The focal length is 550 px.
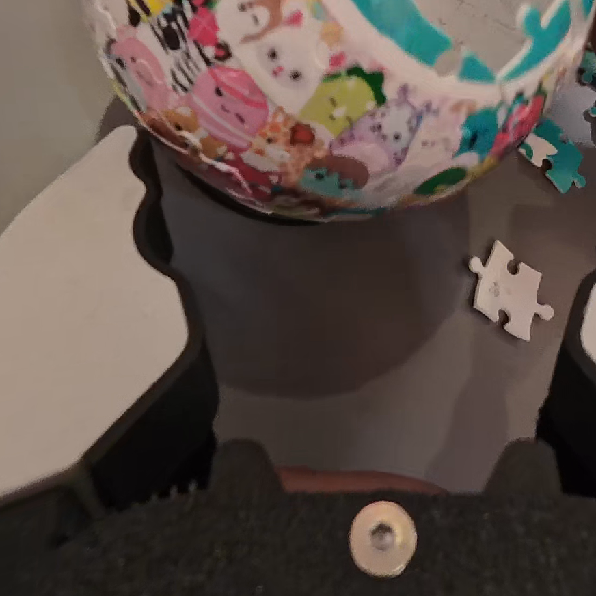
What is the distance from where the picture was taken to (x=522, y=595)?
0.167 feet

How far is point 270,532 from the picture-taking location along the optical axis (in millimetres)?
57

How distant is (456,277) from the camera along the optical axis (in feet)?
0.66

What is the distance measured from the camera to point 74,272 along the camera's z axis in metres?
0.09

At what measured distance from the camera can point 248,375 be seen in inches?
7.04

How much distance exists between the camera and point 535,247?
0.21 metres
